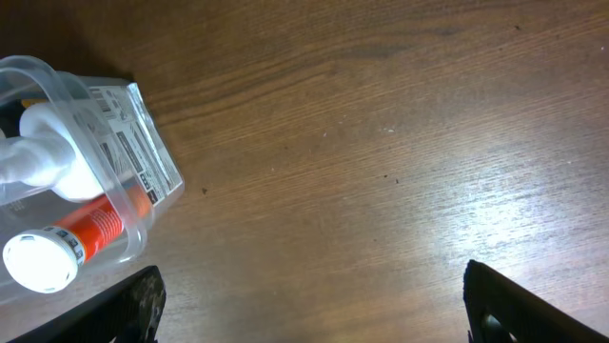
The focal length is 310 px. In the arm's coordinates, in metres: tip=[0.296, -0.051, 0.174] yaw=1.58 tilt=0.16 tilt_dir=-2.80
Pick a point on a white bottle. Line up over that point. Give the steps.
White bottle: pixel (43, 163)
Where the gripper would land: (313, 152)
Error right in the picture ~ -0.143 m
Error up in the picture ~ 0.016 m, after correcting for the viewing angle (in raw pixels, the point is below the landing spot)
Picture right, in the arm's axes = (cos(yaw), sin(yaw)) = (cos(1.58), sin(1.58)) = (-0.009, 1.000)
Picture up, in the arm's axes = (-sin(yaw), cos(yaw)) = (-1.000, -0.009)
Move = error right * picture right + error up * picture up = -0.143 * (-0.009, 1.000) + 0.016 * (-1.000, -0.009) = (-0.015, -0.143) m
New position = tip + move = (0.296, -0.051) + (-0.015, -0.143) = (0.281, -0.194) m
Length of the move = sqrt((-0.015)**2 + (-0.143)**2) = 0.144 m
Already lined up (within 0.02 m)? 0.144 >= 0.02, so no
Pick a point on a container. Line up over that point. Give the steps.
Container: pixel (98, 103)
Where the gripper would land: (313, 152)
Error right in the picture ~ -0.142 m
Error up in the picture ~ 0.045 m
Picture right, in the arm's axes = (cos(yaw), sin(yaw)) = (cos(1.58), sin(1.58)) = (-0.009, 1.000)
Picture up, in the arm's axes = (-sin(yaw), cos(yaw)) = (-1.000, -0.009)
Move = error right * picture right + error up * picture up = -0.142 * (-0.009, 1.000) + 0.045 * (-1.000, -0.009) = (-0.044, -0.142) m
New position = tip + move = (0.296, -0.051) + (-0.044, -0.142) = (0.252, -0.193) m
Length of the move = sqrt((-0.044)**2 + (-0.142)**2) = 0.149 m
Already lined up (within 0.02 m)? 0.149 >= 0.02, so no
